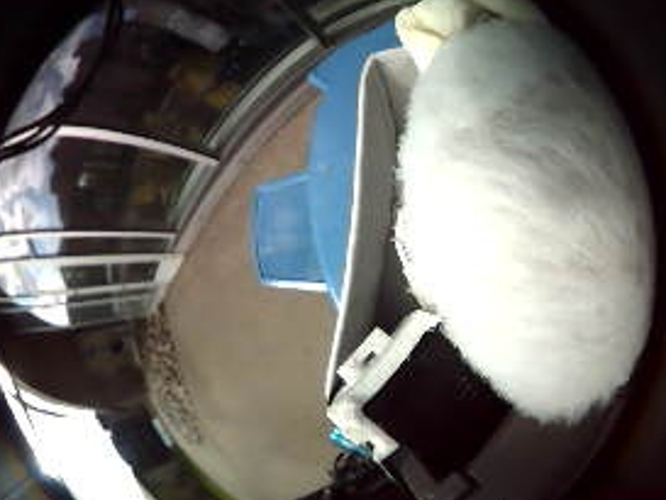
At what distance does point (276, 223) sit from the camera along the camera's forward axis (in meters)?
0.773

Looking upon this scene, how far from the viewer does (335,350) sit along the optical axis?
140 mm

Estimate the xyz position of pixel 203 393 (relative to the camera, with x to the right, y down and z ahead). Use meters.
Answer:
(-2.206, 2.511, 2.185)

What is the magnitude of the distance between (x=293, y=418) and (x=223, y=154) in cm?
249.1

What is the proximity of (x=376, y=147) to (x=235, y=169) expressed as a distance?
1.676 metres

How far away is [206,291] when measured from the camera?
1.859 metres

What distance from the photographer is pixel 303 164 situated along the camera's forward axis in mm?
1254

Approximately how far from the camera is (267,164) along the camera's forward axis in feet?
4.620

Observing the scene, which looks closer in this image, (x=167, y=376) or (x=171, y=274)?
(x=171, y=274)

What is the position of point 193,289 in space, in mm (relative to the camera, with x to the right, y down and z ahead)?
(-1823, 503, 2014)

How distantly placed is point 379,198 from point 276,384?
1.840m

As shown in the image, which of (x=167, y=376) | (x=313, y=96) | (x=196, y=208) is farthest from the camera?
(x=167, y=376)

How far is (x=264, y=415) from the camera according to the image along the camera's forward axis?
1.501 meters

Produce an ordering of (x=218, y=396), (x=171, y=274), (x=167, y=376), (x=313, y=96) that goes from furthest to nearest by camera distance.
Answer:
(x=167, y=376)
(x=171, y=274)
(x=218, y=396)
(x=313, y=96)

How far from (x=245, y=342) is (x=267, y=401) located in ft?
2.236

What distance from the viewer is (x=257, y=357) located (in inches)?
58.63

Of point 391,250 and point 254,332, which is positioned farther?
point 254,332

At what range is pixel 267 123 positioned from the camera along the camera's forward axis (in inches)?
47.02

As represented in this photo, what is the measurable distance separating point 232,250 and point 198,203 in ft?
2.002

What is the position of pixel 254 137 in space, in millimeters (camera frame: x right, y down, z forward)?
(-595, -895, 1255)

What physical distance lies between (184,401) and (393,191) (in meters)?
5.440

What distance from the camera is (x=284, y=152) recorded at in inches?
52.41

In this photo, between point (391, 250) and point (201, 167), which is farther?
point (201, 167)
